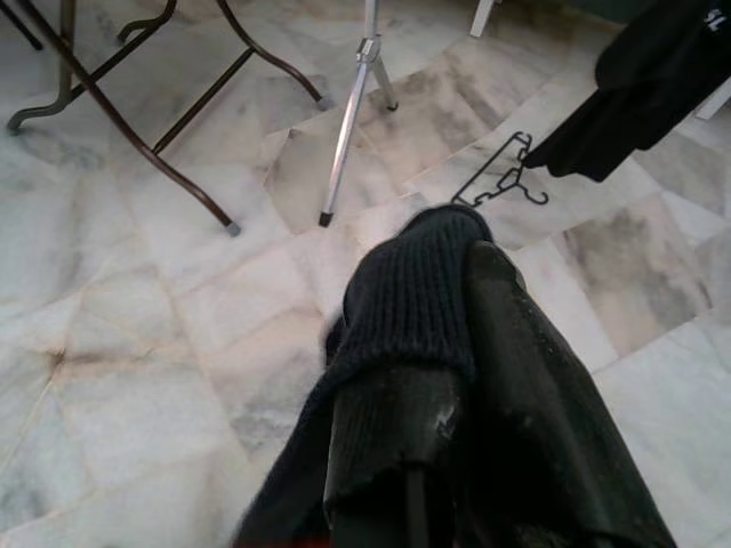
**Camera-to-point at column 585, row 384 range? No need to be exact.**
About 6 cm.

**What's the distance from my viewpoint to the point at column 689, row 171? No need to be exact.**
It's roughly 123 cm from the lens.

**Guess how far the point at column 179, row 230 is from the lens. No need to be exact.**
It's about 99 cm away.

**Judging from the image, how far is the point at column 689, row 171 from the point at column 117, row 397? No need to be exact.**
It's about 146 cm.

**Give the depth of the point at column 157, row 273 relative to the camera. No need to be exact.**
Estimated at 94 cm.

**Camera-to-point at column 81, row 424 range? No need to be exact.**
Estimated at 79 cm.

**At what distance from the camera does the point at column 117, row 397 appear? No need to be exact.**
82 cm, roughly.

